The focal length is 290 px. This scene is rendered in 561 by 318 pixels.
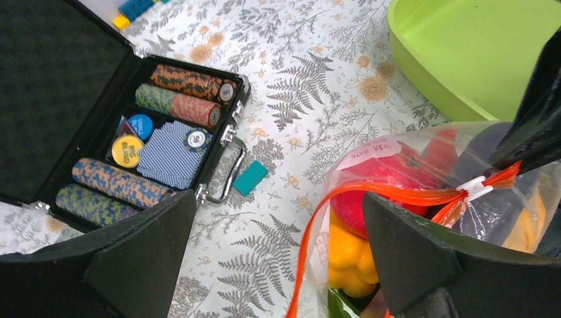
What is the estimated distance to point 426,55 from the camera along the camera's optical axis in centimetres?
46.0

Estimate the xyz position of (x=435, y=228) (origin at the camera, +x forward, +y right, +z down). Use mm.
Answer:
(96, 52, 22)

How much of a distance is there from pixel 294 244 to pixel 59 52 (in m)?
0.444

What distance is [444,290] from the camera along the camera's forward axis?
0.245 ft

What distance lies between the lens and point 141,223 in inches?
3.82

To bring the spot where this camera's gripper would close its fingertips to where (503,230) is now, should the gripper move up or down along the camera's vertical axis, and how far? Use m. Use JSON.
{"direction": "down", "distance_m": 0.023}

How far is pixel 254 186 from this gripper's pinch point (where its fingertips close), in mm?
267

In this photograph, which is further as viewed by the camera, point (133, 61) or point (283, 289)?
point (133, 61)

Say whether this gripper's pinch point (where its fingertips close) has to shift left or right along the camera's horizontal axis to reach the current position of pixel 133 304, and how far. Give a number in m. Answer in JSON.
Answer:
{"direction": "left", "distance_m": 0.044}

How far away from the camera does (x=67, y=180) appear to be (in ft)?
1.376

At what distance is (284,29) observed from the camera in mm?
519

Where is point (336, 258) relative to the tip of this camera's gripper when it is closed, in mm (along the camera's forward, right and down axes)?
(70, 44, 56)

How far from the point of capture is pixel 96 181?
40.4 centimetres

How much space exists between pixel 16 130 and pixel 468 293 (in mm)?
530

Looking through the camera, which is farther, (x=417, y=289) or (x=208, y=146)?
(x=208, y=146)

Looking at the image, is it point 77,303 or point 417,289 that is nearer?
point 77,303

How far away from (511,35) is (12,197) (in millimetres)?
787

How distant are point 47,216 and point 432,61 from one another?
663 millimetres

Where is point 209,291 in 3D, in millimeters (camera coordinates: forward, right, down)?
(376, -97, 172)

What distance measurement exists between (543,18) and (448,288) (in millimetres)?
598

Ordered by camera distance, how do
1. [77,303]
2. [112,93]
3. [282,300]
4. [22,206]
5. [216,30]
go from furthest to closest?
[216,30], [112,93], [22,206], [282,300], [77,303]

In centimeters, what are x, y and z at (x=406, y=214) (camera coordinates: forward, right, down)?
(10.9, 4.8, 2.0)

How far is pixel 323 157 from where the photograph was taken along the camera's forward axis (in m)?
0.423

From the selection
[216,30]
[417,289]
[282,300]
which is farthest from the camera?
[216,30]

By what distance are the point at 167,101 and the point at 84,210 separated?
0.194 metres

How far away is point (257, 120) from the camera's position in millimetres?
459

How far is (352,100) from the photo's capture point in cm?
45.1
